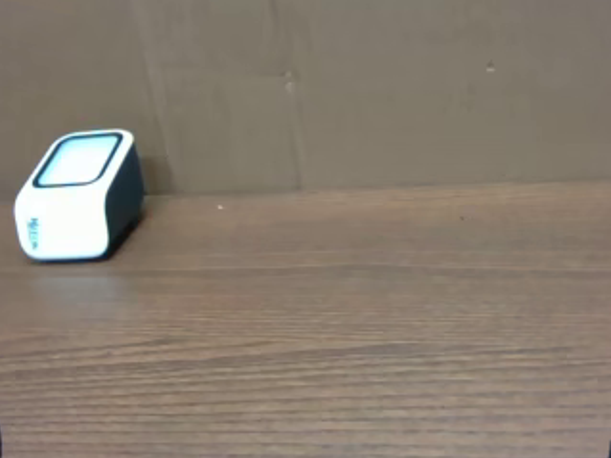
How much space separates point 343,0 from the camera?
1.839 feet

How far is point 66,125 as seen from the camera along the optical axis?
69.2cm

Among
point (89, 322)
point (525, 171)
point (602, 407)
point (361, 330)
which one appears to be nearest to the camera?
point (602, 407)

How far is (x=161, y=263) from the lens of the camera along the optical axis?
1.804ft

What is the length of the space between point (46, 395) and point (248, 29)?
0.370m

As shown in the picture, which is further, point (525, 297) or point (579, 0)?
point (579, 0)

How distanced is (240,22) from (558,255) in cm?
35.8

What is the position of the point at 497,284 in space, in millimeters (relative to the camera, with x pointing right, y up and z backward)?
(140, -40, -452)

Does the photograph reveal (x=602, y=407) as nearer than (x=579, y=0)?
Yes

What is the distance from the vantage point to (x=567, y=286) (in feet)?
1.434

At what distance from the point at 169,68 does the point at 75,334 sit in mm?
295

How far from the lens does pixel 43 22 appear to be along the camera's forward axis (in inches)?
25.26

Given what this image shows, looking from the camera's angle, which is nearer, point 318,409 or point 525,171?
point 318,409

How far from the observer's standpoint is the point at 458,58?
1.841 ft

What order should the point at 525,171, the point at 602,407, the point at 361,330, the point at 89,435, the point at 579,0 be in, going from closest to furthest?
the point at 602,407
the point at 89,435
the point at 361,330
the point at 579,0
the point at 525,171

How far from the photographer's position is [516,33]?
54.0 centimetres

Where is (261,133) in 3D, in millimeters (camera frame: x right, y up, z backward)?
(-45, 99, -641)

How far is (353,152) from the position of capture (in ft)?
2.060

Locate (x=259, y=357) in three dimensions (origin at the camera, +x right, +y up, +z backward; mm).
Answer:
(-30, -84, -414)

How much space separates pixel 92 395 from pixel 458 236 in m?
0.307

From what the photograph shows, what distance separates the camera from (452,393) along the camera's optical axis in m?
0.360

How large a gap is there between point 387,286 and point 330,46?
0.247 metres
